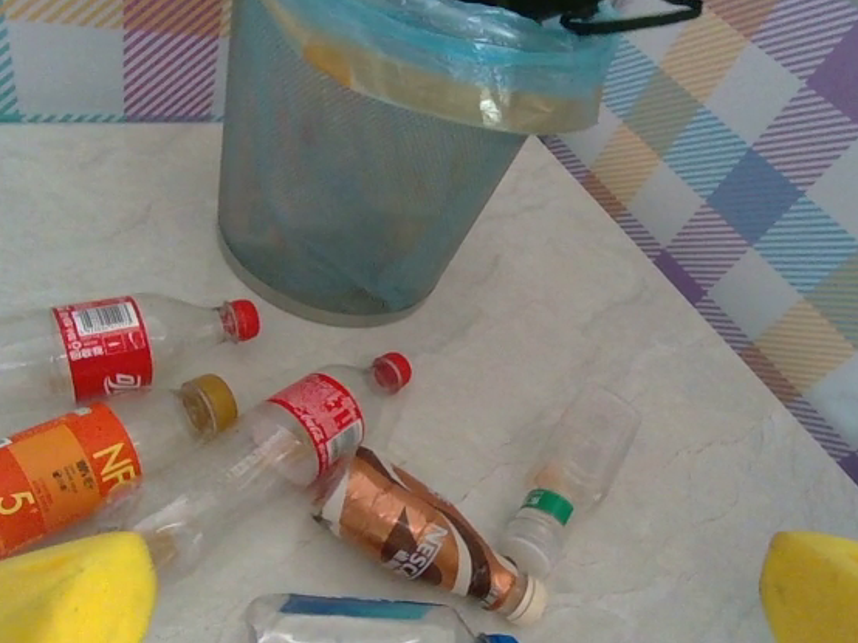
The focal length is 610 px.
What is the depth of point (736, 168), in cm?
77.2
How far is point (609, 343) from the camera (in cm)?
65.7
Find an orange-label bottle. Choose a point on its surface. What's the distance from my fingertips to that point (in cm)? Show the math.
Where the fingertips would meet: pixel (457, 565), depth: about 9.3 cm
Orange-label bottle: pixel (44, 479), depth: about 30.7 cm
Ahead = object depth - fingertip depth = 30.7 - 9.3 = 21.4 cm
Right of the fingertips: about -20.9 cm
Down from the fingertips: about 3.9 cm
Total distance = sqrt(ahead^2 + right^2 + down^2) = sqrt(21.4^2 + (-20.9)^2 + 3.9^2) = 30.2 cm
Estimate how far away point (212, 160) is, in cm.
60.0
